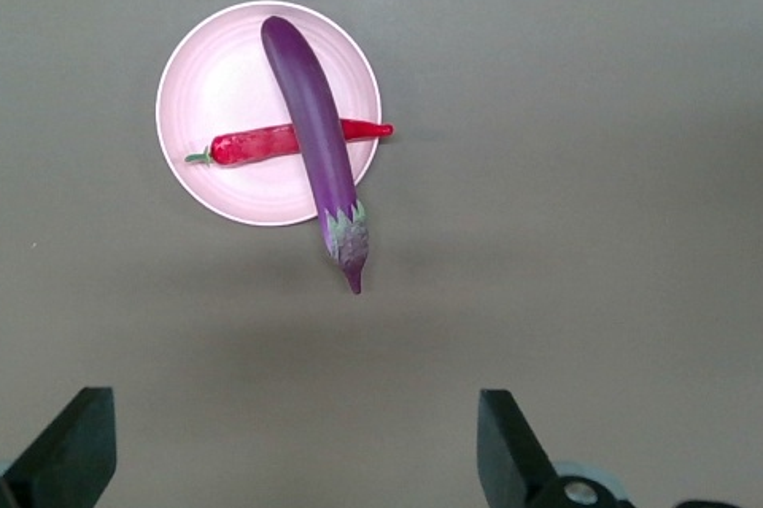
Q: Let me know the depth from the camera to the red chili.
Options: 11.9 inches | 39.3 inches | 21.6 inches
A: 21.6 inches
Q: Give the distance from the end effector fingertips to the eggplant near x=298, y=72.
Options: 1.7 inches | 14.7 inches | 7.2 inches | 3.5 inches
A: 14.7 inches
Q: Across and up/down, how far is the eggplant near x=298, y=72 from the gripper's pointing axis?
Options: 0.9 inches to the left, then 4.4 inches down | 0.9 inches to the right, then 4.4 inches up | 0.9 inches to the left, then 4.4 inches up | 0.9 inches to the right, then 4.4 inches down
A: 0.9 inches to the left, then 4.4 inches up
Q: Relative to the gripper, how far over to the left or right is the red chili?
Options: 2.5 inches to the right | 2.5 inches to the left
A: 2.5 inches to the left
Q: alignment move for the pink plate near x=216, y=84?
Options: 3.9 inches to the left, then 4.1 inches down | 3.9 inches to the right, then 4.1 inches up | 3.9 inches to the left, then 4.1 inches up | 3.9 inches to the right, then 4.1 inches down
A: 3.9 inches to the left, then 4.1 inches up
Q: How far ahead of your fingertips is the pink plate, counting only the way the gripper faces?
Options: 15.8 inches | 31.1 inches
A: 15.8 inches
